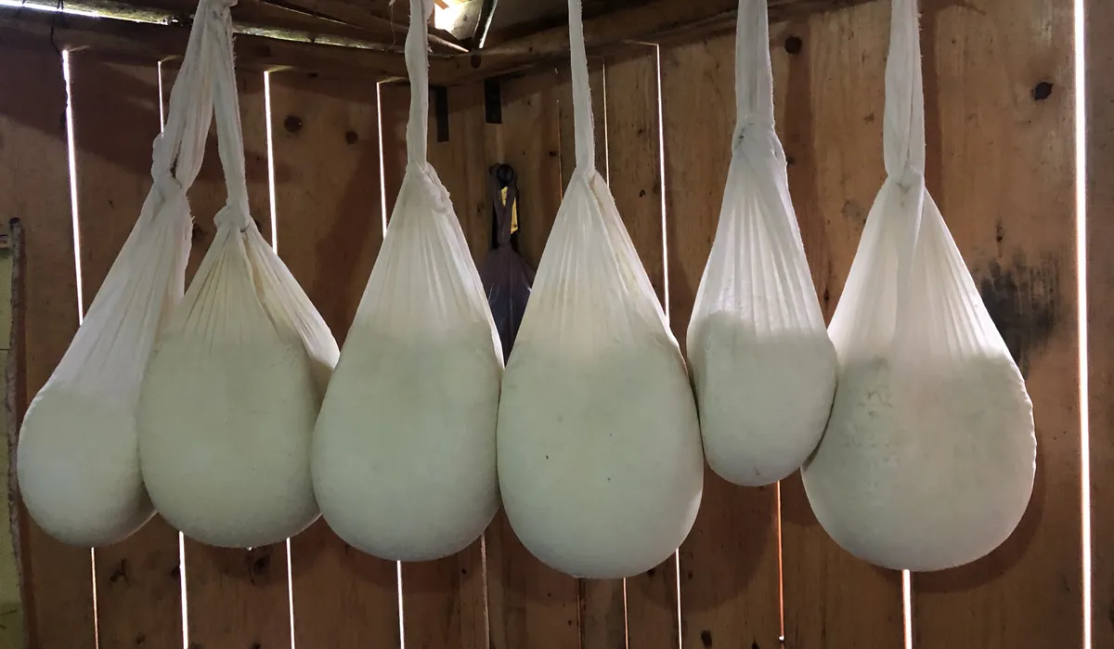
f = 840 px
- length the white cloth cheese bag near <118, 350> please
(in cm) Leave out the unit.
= 53.7
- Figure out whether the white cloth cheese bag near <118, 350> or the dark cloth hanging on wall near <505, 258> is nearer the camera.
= white cloth cheese bag
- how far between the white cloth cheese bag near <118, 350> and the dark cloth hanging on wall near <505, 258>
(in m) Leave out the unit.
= 0.681
